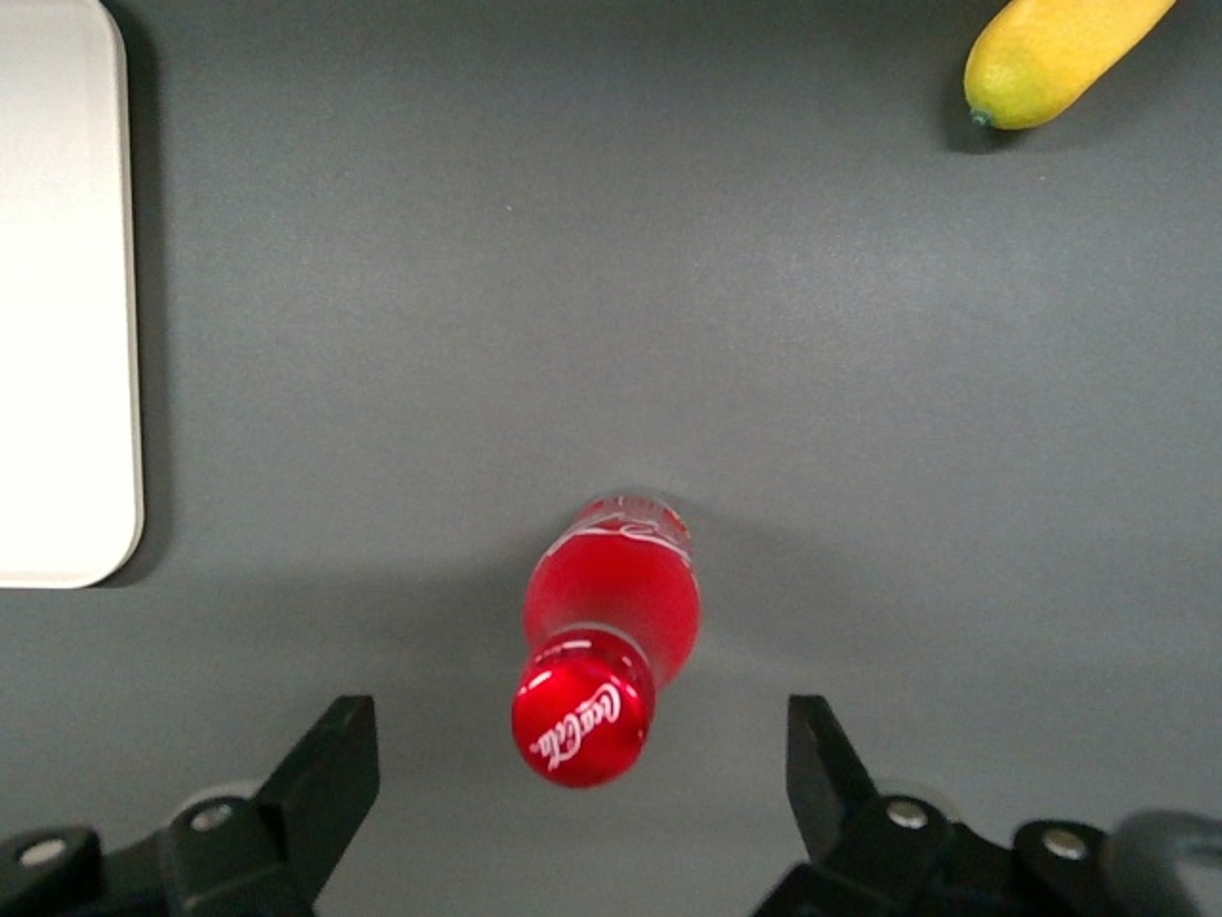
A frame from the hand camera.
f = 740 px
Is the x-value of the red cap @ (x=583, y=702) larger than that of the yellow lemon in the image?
No
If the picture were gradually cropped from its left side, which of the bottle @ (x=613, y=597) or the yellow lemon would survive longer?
The yellow lemon
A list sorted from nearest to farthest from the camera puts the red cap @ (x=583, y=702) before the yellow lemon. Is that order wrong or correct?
Correct
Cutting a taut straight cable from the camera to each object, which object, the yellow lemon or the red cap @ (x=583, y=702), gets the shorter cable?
The red cap
